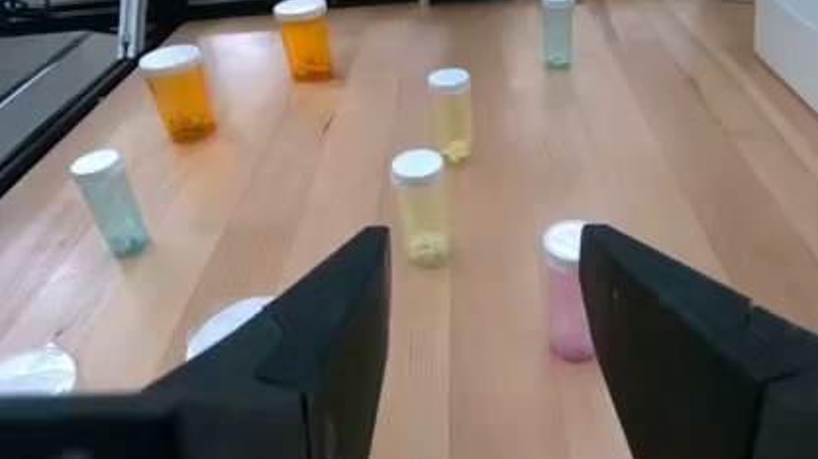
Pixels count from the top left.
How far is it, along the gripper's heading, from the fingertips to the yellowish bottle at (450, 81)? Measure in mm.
297 mm.
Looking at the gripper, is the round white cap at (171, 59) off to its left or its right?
Left.
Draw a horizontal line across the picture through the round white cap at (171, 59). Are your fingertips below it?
Yes.
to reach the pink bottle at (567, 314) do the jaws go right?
Yes.
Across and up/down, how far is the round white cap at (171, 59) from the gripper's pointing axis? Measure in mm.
Left: 207 mm; down: 50 mm.
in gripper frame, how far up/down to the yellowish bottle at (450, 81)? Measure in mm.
Down: 47 mm.
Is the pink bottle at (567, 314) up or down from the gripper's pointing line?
Down.
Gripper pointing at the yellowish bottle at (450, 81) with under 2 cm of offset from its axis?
No.
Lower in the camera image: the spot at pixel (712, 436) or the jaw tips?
The spot at pixel (712, 436).
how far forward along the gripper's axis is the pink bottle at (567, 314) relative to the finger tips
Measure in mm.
130 mm.
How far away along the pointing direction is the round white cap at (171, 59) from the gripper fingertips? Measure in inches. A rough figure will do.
15 in.
